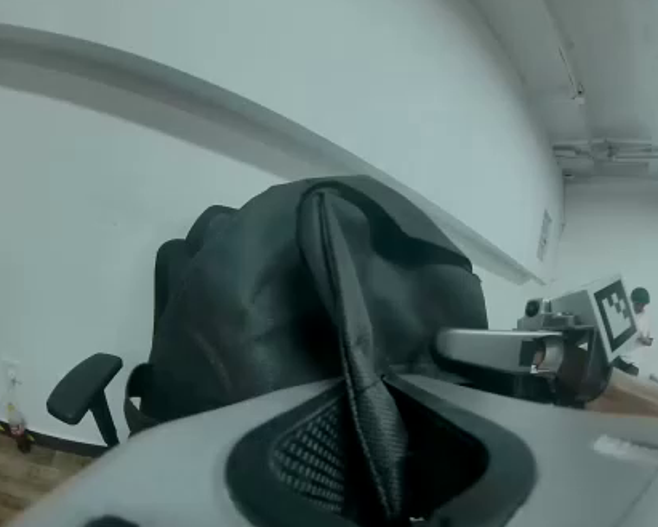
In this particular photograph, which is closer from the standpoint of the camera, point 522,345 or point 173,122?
point 522,345

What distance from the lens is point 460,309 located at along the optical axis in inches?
6.43

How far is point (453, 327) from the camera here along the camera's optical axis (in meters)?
0.16

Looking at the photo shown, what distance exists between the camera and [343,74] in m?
0.77

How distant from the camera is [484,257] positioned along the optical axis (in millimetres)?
1798

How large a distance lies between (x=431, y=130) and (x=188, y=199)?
3.619 feet

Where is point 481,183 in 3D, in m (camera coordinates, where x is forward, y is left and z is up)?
(1.294, -0.945, 0.510)

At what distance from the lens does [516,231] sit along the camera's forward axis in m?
1.67

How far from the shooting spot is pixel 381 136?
90.1 centimetres

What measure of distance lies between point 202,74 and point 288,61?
0.933 ft

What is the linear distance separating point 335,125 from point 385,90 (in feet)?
0.99

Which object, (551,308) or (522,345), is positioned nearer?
(522,345)

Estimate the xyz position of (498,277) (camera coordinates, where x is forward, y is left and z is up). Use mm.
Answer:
(1989, -1628, -144)

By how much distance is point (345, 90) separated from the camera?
785 mm

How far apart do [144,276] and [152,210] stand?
0.740ft

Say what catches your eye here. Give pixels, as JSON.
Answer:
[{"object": "bag", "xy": [247, 321]}]

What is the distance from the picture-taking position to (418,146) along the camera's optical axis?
1.00 metres

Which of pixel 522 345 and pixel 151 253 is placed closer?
pixel 522 345
